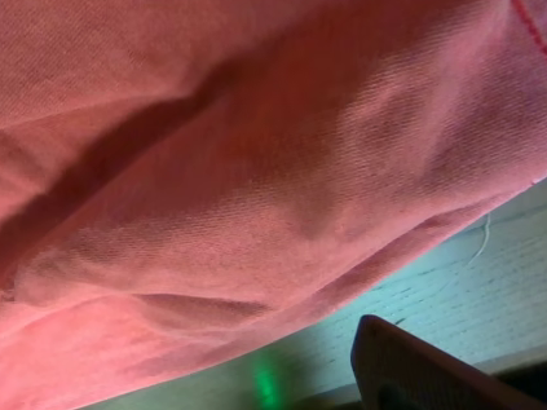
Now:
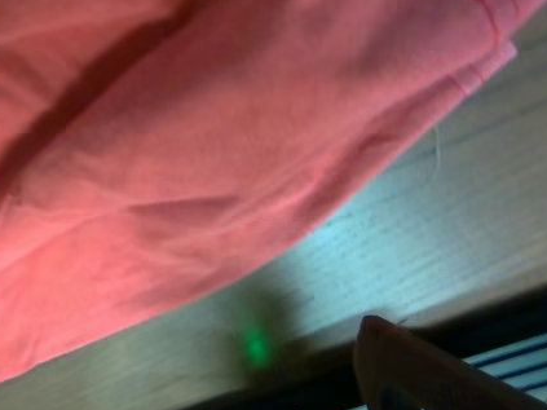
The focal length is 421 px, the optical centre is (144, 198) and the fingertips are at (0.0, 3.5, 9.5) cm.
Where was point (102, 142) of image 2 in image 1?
[107, 250]
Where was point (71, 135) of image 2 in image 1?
[70, 234]
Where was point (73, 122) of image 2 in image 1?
[71, 214]
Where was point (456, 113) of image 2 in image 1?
[516, 199]
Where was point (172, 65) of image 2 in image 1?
[192, 160]
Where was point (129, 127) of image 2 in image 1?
[140, 239]
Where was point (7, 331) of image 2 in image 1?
[2, 392]
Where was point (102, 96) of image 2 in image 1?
[106, 187]
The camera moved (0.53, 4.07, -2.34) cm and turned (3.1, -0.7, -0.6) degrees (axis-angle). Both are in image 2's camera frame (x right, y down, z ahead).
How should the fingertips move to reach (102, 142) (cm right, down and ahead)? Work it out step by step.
In image 1: (107, 250)
Lens distortion: small
With the camera's turn undone = (107, 250) rotated by (-3.1, 0.7, 0.6) degrees = (111, 273)
Disparity in y = 273 - 142 = 131 px
Pixels from centre = 273 - 198 = 75 px
Depth = (focal length * move down - pixels from centre * move ahead) / disparity = (421 * 4.07 - 75 * (-2.34)) / 131 = (1713.47 - (-175.5)) / 131 = 1888.97 / 131 = 14.4 cm
Right of the camera = (x - centre x) * depth / focal length = (102 - 144) * 14.4 / 421 = -1.4 cm
Down from the camera = (y - centre y) * depth / focal length = (142 - 198) * 14.4 / 421 = -1.9 cm
Offset = (right, down, depth) - fingertips = (-1.4, -1.9, 14.4) - (0.0, 3.5, 9.5) = (-1.4, -5.4, 4.9) cm
Would the fingertips close on that exact spot? no
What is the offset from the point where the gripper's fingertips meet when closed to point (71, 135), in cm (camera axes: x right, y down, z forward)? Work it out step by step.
In image 1: (70, 234)
Lens distortion: small
With the camera's turn undone = (70, 234) rotated by (-3.1, 0.7, 0.6) degrees = (74, 256)
Disparity in y = 256 - 135 = 121 px
Pixels from centre = 256 - 198 = 58 px
Depth = (focal length * move down - pixels from centre * move ahead) / disparity = (421 * 4.07 - 58 * (-2.34)) / 121 = (1713.47 - (-135.72)) / 121 = 1849.19 / 121 = 15.3 cm
Right of the camera = (x - centre x) * depth / focal length = (71 - 144) * 15.3 / 421 = -2.7 cm
Down from the camera = (y - centre y) * depth / focal length = (135 - 198) * 15.3 / 421 = -2.3 cm
Offset = (right, down, depth) - fingertips = (-2.7, -2.3, 15.3) - (0.0, 3.5, 9.5) = (-2.7, -5.8, 5.8) cm
Would the fingertips close on that exact spot? no
